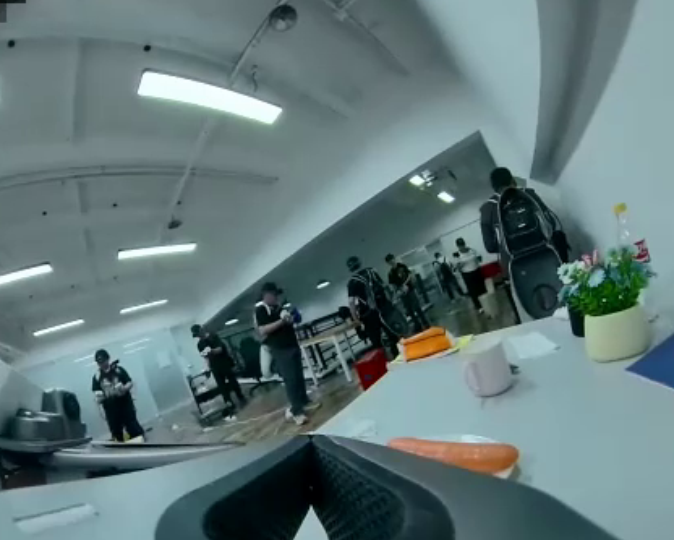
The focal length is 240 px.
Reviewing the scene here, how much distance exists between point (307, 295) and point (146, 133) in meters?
3.88

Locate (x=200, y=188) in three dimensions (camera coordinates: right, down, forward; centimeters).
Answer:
(-186.0, -117.4, 307.0)

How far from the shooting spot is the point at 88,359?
3.19 metres

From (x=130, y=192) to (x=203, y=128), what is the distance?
1401 millimetres

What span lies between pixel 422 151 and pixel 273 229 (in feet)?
8.00

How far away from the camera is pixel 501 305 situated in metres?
3.22

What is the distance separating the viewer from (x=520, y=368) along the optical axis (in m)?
0.41

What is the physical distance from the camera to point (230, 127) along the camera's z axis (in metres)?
2.45

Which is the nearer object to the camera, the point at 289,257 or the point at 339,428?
the point at 339,428

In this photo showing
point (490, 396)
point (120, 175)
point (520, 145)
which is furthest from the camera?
point (120, 175)

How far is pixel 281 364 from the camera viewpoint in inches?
93.41

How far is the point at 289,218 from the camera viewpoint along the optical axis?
12.005ft

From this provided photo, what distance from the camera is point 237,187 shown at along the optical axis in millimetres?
3456

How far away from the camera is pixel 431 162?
8.302 feet

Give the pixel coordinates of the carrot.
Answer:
(452, 456)

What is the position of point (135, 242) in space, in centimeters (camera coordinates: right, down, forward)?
(-334.4, -57.2, 336.4)

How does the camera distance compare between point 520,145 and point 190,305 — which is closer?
point 520,145

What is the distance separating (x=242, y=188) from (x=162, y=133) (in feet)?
5.03
